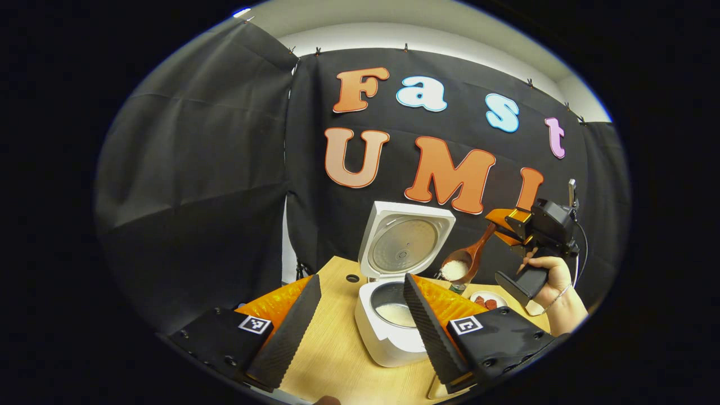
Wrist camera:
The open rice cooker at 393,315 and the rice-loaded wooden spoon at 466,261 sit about 27.7 centimetres from each other.
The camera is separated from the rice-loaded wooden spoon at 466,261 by 28.8 centimetres.
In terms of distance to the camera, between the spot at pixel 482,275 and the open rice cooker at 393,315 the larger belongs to the spot at pixel 482,275.
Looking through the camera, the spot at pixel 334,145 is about 78.0 centimetres away.
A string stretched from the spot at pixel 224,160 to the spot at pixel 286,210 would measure 47.6 centimetres.
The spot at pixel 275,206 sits 84.0 centimetres from the camera.
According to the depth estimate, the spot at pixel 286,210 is 91.3 centimetres from the camera.
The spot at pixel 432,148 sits 63.9 centimetres from the camera.
